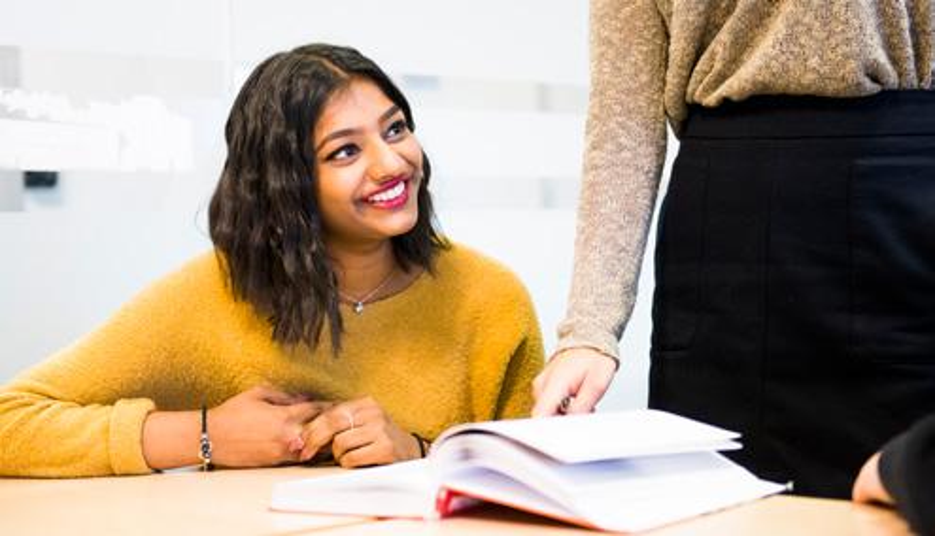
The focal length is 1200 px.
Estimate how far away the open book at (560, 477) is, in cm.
90.7
